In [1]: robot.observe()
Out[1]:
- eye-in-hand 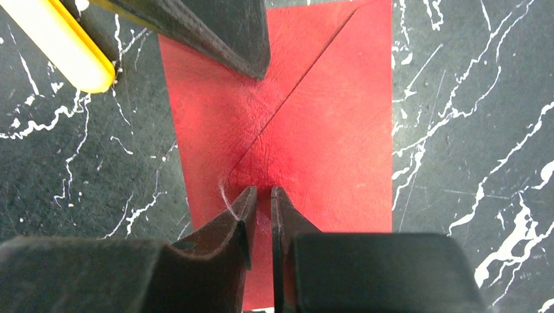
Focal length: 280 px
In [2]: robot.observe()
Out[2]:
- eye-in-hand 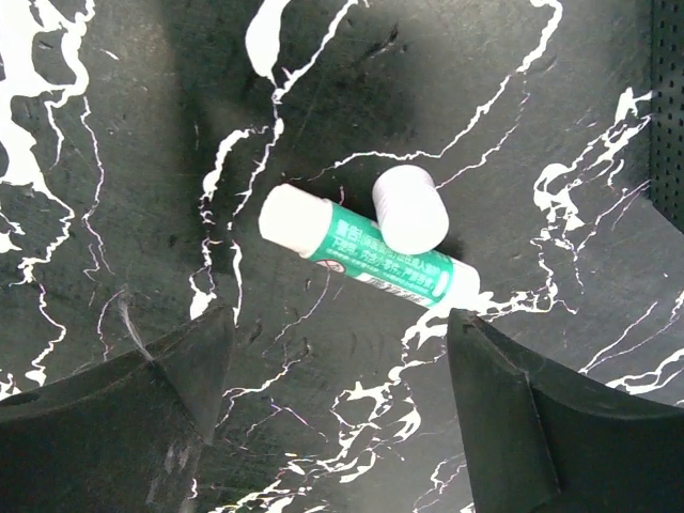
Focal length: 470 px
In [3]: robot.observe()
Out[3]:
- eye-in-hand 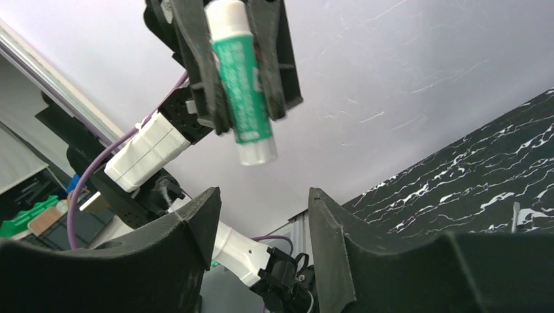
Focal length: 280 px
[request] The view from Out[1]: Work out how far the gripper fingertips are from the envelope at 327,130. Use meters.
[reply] about 0.047 metres
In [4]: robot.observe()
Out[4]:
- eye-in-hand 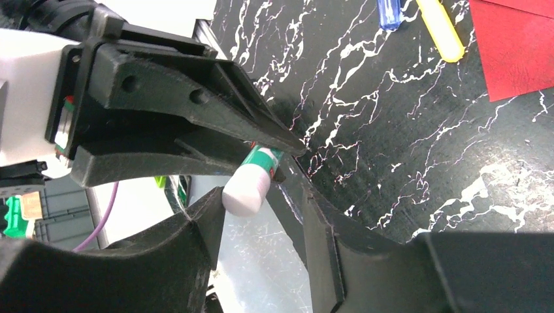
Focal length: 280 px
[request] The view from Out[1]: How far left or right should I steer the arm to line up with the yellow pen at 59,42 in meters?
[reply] 0.083 metres to the left
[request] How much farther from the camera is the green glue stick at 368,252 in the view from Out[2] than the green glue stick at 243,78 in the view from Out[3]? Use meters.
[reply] 0.020 metres
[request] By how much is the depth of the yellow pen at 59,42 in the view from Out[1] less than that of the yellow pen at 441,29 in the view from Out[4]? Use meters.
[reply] 0.146 metres
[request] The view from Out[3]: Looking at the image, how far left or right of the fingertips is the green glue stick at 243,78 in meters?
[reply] 0.007 metres to the left
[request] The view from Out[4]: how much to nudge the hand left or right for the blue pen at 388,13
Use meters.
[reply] 0.130 metres to the right
